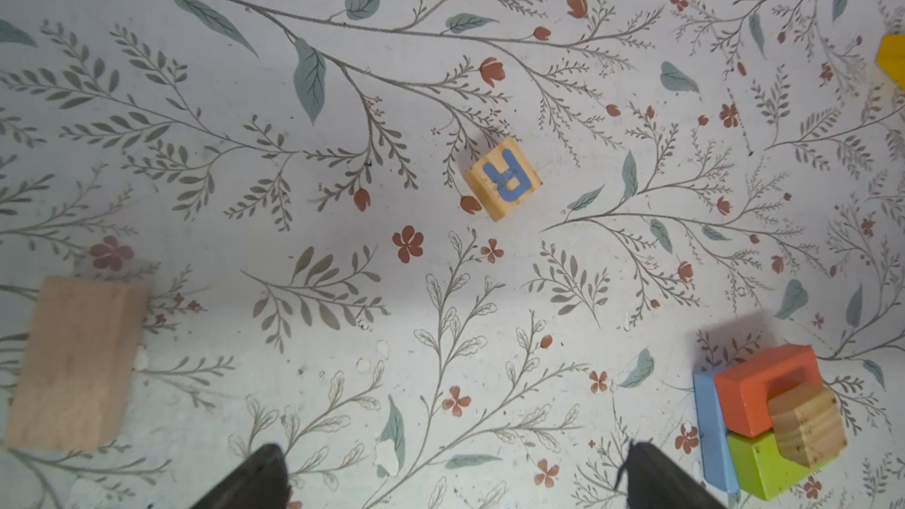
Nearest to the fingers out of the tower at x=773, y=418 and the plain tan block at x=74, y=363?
The plain tan block.
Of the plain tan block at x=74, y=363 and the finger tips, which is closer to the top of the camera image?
The plain tan block at x=74, y=363.
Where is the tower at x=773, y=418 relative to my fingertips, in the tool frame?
6.8 inches to the right, 3.0 inches down, 3.0 inches forward.
